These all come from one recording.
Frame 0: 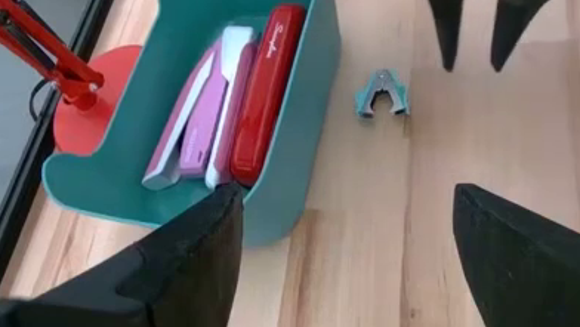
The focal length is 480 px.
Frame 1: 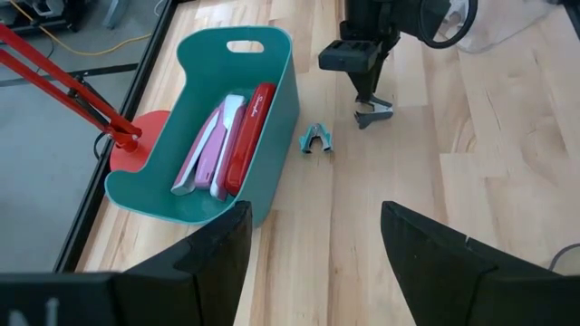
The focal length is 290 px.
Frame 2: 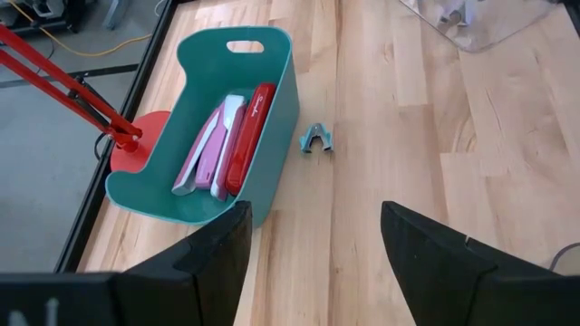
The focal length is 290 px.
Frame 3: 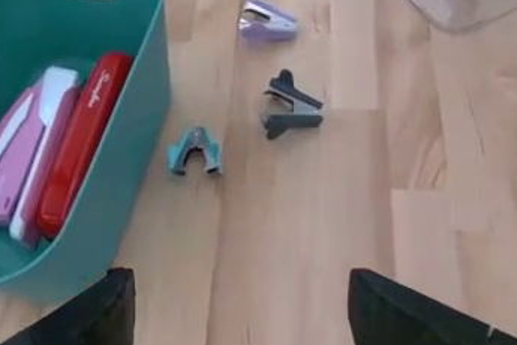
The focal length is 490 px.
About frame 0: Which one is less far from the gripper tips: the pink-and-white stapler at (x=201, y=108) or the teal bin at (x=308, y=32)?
the teal bin
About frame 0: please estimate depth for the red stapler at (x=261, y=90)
~16.0 inches
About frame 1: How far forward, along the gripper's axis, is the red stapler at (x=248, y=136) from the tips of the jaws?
~11.5 inches
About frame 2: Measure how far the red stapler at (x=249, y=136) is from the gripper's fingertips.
~11.9 inches
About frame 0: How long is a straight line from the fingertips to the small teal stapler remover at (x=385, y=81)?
~12.8 inches
